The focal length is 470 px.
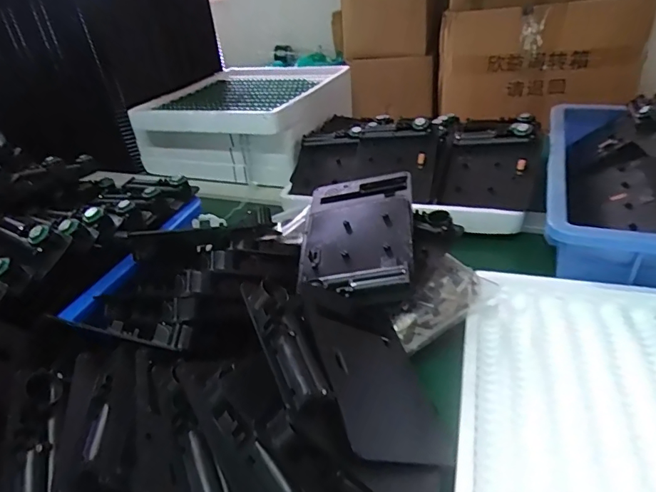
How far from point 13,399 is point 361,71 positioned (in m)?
2.083

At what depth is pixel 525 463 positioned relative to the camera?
331 mm

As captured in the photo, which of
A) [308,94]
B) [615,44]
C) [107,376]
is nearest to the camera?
[107,376]

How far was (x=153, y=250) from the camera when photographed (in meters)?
0.448

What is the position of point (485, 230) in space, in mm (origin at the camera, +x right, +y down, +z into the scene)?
(189, -18, 574)

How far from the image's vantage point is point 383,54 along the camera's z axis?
210.6 centimetres

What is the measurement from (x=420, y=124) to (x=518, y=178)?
0.490ft

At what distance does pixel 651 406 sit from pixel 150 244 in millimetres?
439

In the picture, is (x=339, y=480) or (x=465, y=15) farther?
(x=465, y=15)

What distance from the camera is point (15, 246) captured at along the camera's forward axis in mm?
431

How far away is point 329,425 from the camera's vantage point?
0.891ft

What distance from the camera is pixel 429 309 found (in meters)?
0.427

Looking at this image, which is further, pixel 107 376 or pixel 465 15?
pixel 465 15

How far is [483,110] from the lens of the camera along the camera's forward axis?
1756 mm

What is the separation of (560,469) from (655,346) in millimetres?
164

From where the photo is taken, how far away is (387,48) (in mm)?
2091

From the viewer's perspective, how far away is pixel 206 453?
26.9cm

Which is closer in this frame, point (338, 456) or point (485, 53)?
point (338, 456)

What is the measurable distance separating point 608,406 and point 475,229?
0.835ft

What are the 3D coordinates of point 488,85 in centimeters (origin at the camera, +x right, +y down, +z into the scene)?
(57.3, -57.8, 171.6)

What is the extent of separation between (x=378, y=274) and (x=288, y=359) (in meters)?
0.149

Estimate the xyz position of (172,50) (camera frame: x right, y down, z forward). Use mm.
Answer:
(-303, -379, 899)

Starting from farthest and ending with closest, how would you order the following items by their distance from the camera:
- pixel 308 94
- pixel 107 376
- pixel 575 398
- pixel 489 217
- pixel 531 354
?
pixel 308 94 > pixel 489 217 > pixel 531 354 > pixel 575 398 > pixel 107 376
